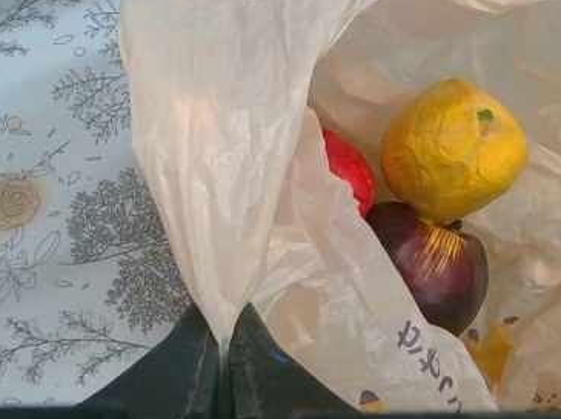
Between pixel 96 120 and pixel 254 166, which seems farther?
pixel 96 120

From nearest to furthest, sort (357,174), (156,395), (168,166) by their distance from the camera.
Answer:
(156,395) → (168,166) → (357,174)

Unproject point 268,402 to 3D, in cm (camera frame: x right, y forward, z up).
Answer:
(-0.2, 7.9, -2.6)

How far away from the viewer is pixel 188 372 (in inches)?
3.57

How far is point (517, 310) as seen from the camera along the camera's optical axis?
0.994ft

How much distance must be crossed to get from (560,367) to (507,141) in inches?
4.35

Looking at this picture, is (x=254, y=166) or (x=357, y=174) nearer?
(x=254, y=166)

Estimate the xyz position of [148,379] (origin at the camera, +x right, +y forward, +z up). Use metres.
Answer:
(-0.020, 0.087, -0.025)

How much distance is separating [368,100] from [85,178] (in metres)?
0.15

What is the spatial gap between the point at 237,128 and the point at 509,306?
221 millimetres

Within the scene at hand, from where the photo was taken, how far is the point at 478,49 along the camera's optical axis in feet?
0.92

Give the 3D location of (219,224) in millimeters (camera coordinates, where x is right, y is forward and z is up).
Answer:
(-13, 125, -3)

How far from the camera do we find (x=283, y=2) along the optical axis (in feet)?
0.49

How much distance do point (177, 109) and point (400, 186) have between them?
0.16 m

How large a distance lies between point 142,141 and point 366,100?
184 millimetres

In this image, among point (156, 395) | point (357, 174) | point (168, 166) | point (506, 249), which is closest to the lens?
point (156, 395)

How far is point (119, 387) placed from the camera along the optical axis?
84mm

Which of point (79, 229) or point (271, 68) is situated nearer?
point (271, 68)

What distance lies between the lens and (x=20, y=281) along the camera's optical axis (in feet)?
0.97

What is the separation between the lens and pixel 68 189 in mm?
312

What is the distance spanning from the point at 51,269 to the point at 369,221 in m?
0.16

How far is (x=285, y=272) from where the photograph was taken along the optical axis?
19.0 cm

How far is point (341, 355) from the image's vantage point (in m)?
0.20
